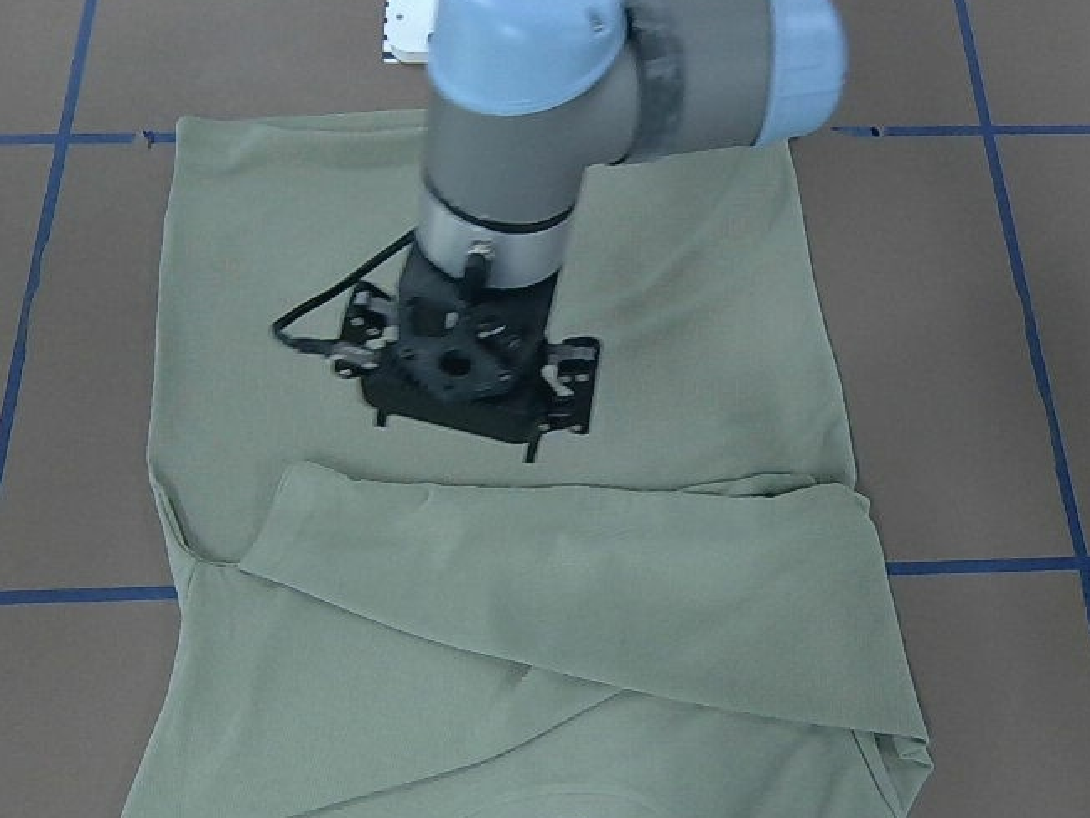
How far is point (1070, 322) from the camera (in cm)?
94.7
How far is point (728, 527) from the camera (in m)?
0.827
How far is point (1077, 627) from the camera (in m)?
0.841
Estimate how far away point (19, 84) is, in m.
1.001
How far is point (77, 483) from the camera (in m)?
0.849
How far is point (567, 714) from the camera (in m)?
0.788
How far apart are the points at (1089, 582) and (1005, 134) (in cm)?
40.9
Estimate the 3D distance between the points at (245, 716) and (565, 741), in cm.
21.6
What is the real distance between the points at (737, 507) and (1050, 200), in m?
0.419
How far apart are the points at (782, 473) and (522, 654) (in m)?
0.235
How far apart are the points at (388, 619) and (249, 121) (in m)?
0.458
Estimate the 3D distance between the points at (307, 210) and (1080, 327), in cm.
64.1
